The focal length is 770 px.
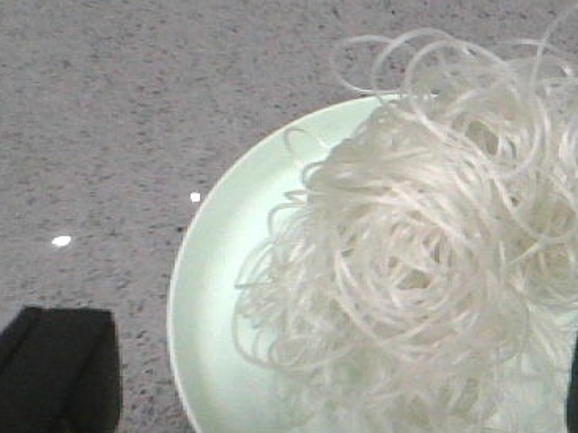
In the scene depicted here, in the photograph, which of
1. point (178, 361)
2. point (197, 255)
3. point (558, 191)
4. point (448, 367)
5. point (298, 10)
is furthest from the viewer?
point (298, 10)

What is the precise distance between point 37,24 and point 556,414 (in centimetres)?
30.7

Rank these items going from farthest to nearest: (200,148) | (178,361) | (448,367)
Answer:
1. (200,148)
2. (178,361)
3. (448,367)

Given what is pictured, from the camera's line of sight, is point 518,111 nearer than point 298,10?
Yes

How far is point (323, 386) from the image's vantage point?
0.286 m

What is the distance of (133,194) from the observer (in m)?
0.344

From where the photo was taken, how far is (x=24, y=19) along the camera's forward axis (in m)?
0.403

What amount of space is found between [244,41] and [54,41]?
9.5 cm

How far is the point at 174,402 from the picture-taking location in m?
0.297

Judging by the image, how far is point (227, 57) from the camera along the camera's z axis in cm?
37.9

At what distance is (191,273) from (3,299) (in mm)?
78

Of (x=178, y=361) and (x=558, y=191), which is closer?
(x=558, y=191)

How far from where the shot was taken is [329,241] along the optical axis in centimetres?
25.0

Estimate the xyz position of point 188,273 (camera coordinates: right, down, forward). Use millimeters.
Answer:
(-39, 22, 307)

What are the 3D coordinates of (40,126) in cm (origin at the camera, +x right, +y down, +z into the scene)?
(-11.4, -4.2, 36.8)

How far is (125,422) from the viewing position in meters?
0.295

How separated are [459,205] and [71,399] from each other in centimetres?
16.2

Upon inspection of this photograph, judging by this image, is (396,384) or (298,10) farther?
(298,10)

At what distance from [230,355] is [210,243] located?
0.154ft

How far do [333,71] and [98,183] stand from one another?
120mm

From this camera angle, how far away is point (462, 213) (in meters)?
0.231

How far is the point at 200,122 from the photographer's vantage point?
360 millimetres

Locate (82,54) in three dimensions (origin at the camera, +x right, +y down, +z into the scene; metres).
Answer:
(-0.101, -0.080, 0.388)
